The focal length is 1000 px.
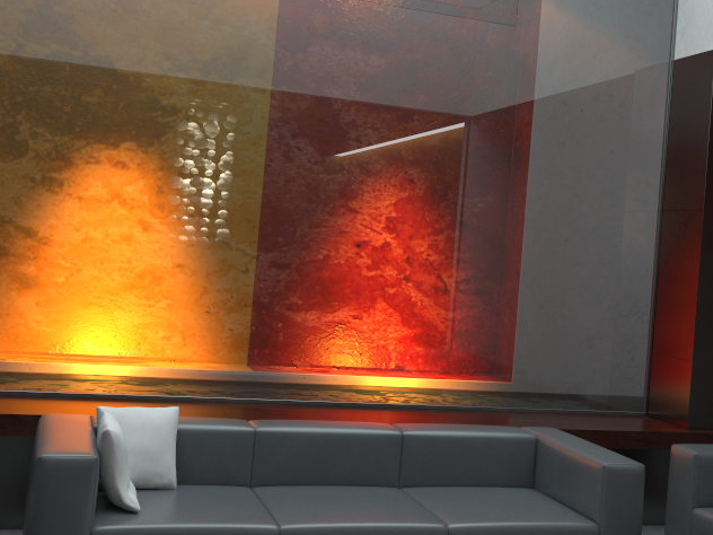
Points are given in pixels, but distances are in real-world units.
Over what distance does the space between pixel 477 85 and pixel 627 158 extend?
3.86 feet

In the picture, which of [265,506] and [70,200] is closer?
[265,506]

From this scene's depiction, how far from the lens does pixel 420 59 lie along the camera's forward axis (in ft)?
20.3

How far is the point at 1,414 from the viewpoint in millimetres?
5027

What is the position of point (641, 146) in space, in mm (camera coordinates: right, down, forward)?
(1918, -816, 6650)

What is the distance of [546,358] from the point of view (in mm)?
6509

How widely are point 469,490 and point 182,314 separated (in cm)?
194

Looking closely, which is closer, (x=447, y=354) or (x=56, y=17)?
(x=56, y=17)

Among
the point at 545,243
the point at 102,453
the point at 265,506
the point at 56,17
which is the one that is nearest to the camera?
the point at 102,453

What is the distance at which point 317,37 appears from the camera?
5.99m

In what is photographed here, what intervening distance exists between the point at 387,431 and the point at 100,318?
180 cm

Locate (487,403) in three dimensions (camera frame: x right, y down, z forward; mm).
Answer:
(839, 865, 6403)

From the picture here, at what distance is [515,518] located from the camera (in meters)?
4.60

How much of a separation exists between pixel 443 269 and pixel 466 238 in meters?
0.24

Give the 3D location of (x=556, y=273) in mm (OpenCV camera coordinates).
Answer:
(1309, 40, 6507)

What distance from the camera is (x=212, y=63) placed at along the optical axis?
582 cm

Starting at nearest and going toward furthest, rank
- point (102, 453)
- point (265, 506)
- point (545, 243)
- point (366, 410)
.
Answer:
point (102, 453) < point (265, 506) < point (366, 410) < point (545, 243)

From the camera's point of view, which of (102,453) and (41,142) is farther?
(41,142)

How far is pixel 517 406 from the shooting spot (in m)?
6.46

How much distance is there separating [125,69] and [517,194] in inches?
100

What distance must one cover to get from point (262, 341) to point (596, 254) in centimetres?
229

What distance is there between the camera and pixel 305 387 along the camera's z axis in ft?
19.9

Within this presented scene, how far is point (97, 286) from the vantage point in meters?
5.69
